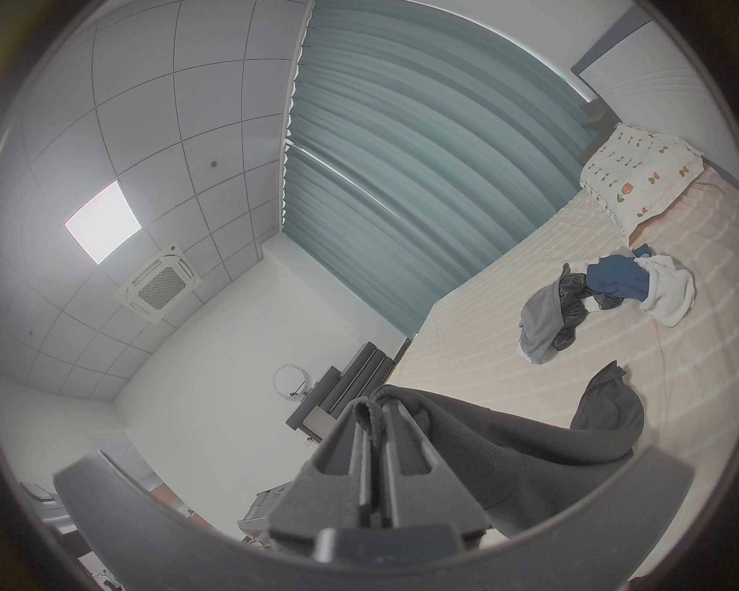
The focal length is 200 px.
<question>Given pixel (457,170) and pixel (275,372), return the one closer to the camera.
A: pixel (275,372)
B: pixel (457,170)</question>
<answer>B: pixel (457,170)</answer>
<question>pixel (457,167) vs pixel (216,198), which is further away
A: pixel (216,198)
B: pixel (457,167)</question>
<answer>A: pixel (216,198)</answer>
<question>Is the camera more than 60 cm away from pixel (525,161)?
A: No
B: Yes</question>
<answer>B: Yes</answer>
